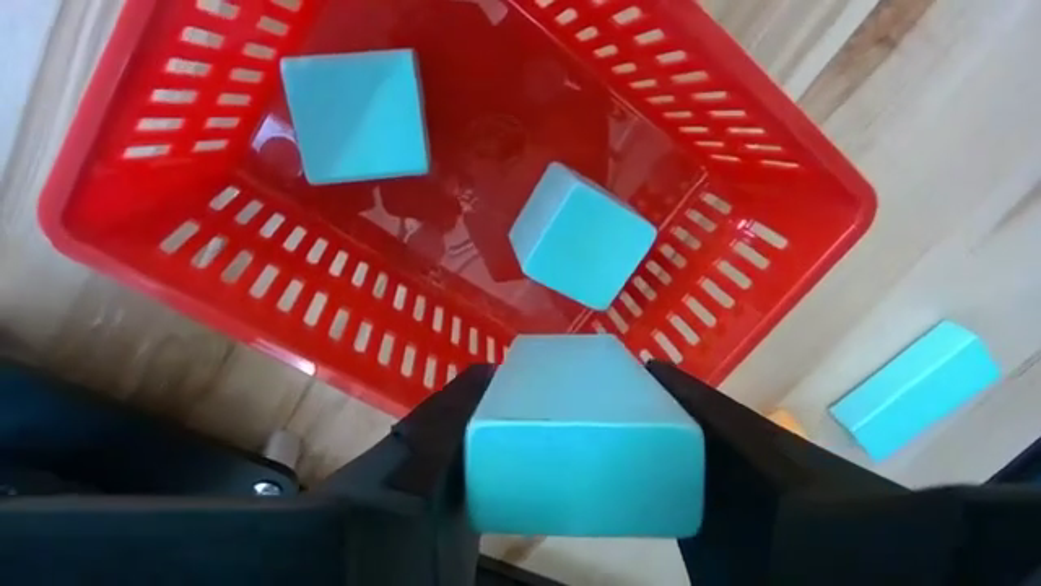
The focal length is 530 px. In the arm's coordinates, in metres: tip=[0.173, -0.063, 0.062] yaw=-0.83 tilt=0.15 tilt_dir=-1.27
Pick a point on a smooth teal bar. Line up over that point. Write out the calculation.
Smooth teal bar: pixel (581, 438)
Going straight down, the gripper lands at: (524, 263)
Error right in the picture: about -0.009 m, after correcting for the viewing angle (in raw pixels, the point is right of the landing spot)
Error up in the picture: about 0.020 m, after correcting for the viewing angle (in raw pixels, the point is below the landing spot)
Picture right, in the arm's axes = (cos(yaw), sin(yaw)) = (cos(-0.83), sin(-0.83)) = (0.675, -0.738)
Picture up, in the arm's axes = (-sin(yaw), cos(yaw)) = (0.738, 0.675)
Move = error right * picture right + error up * picture up = -0.009 * (0.675, -0.738) + 0.020 * (0.738, 0.675) = (0.009, 0.020) m
Target = tip + move = (0.173, -0.063) + (0.009, 0.020) = (0.182, -0.043) m
Distance to move = sqrt(0.009^2 + 0.020^2) = 0.022 m
Lined up to begin with (within 0.02 m)? 0.022 >= 0.02, so no
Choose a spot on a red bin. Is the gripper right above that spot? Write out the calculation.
Red bin: pixel (155, 121)
Going straight down, the gripper lands at: (524, 263)
Error right in the picture: about -0.084 m
Error up in the picture: about 0.052 m
Picture right, in the arm's axes = (cos(yaw), sin(yaw)) = (cos(-0.83), sin(-0.83)) = (0.675, -0.738)
Picture up, in the arm's axes = (-sin(yaw), cos(yaw)) = (0.738, 0.675)
Move = error right * picture right + error up * picture up = -0.084 * (0.675, -0.738) + 0.052 * (0.738, 0.675) = (-0.018, 0.097) m
Target = tip + move = (0.173, -0.063) + (-0.018, 0.097) = (0.155, 0.034) m
Distance to move = sqrt((-0.018)^2 + 0.097^2) = 0.099 m
Lined up (within 0.02 m)? 0.099 >= 0.02, so no
